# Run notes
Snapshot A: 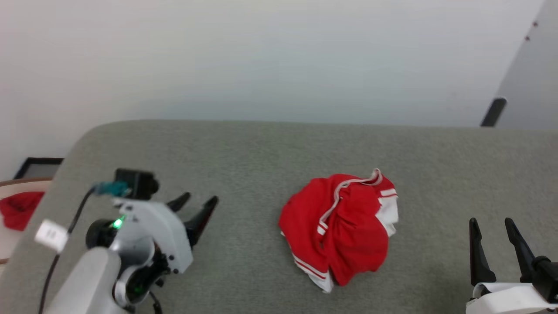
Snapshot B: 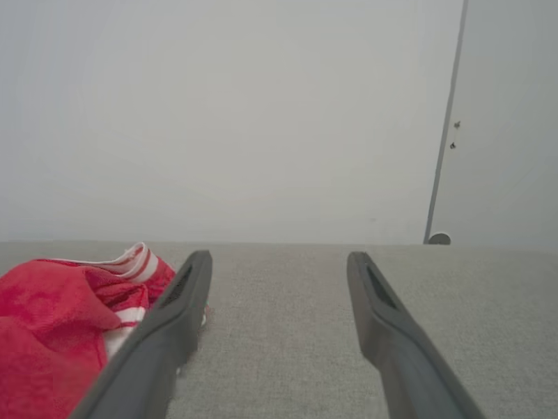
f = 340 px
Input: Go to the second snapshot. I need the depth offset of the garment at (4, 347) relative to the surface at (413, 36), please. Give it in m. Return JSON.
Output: {"result_m": -0.34}
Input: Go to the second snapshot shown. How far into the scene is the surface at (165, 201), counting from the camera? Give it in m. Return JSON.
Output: {"result_m": 0.63}
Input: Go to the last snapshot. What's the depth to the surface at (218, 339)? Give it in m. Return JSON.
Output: {"result_m": 0.29}
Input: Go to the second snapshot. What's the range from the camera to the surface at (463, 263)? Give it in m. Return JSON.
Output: {"result_m": 0.40}
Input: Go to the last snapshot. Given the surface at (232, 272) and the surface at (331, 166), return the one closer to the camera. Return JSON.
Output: {"result": "surface at (232, 272)"}
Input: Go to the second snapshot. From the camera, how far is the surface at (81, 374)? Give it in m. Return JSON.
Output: {"result_m": 0.19}
